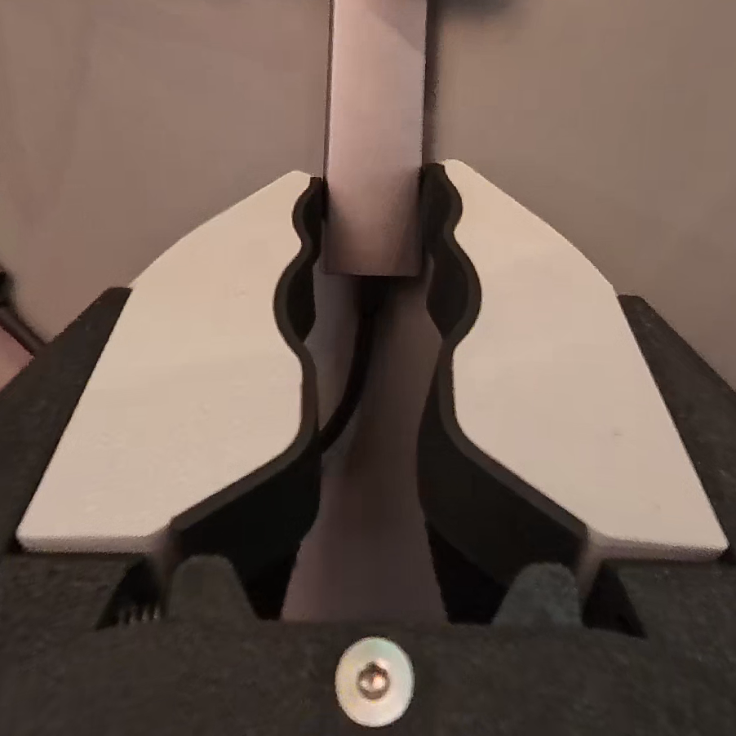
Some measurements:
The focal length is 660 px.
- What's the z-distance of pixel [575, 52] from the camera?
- Approximately 12.7 centimeters
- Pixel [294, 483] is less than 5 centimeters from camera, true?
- No
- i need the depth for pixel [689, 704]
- Approximately 5.5 centimeters
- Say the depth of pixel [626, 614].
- Approximately 6.5 centimeters
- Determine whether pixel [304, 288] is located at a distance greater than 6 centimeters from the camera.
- Yes
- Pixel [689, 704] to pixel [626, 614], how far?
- Approximately 1.0 centimeters
